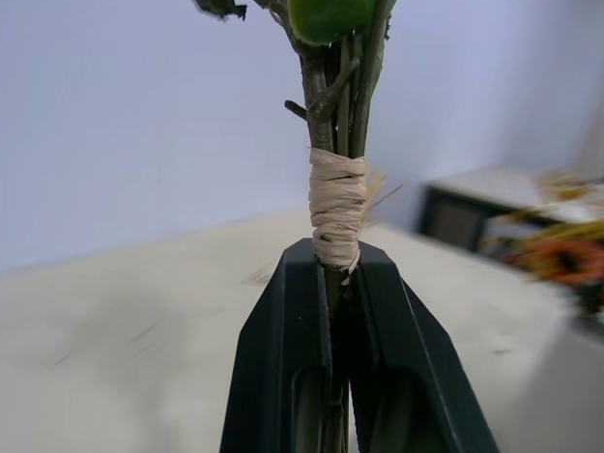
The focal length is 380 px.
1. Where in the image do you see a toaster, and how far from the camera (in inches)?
I can't tell, because I don't see any toaster.
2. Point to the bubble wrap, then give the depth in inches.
This photo doesn't show any bubble wrap.
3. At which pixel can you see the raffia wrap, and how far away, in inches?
(337, 202), 3.0 inches
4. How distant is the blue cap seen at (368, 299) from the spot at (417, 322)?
I can't spot any blue cap.
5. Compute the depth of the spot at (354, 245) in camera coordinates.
About 3.0 inches.
